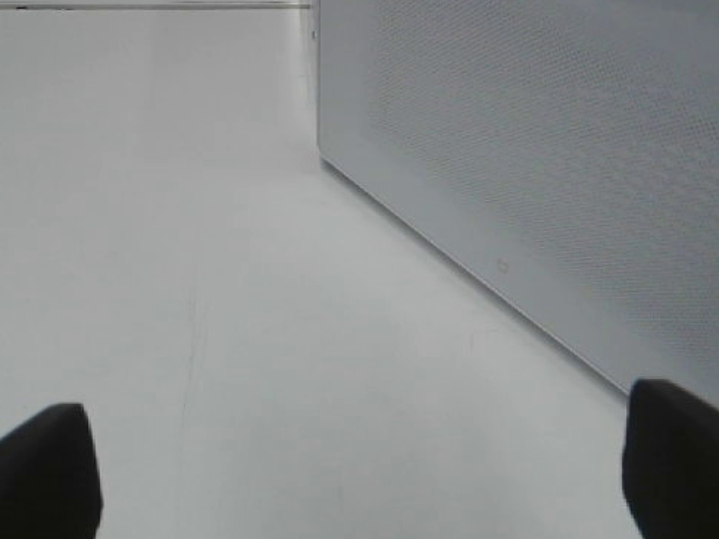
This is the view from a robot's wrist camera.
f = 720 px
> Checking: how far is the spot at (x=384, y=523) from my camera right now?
14.6 inches.
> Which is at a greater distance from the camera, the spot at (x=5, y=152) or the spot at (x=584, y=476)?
The spot at (x=5, y=152).
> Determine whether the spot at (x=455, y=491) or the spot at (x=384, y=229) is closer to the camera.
The spot at (x=455, y=491).
